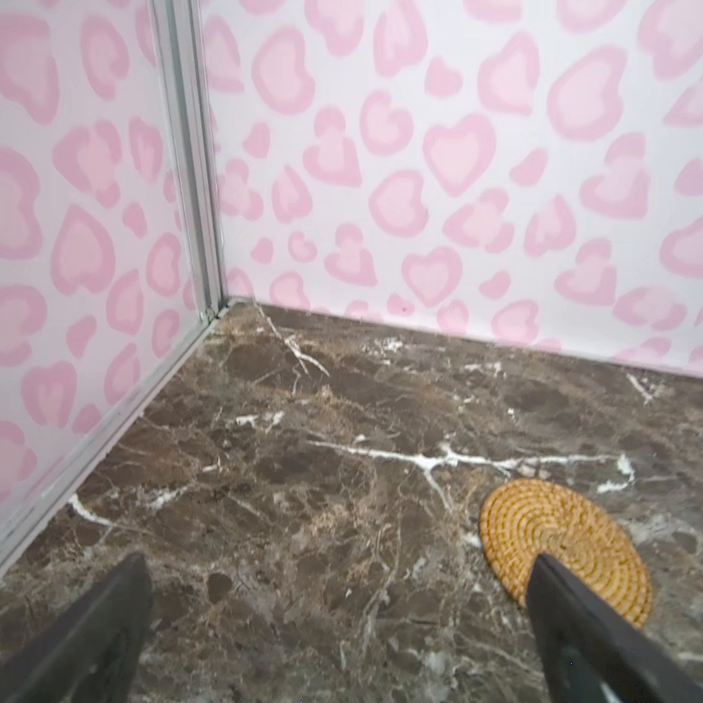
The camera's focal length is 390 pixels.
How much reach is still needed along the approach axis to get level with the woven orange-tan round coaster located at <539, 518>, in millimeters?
approximately 143 millimetres
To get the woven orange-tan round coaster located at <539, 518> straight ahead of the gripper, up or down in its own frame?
down
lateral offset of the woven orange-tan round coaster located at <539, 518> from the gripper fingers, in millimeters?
152 millimetres right
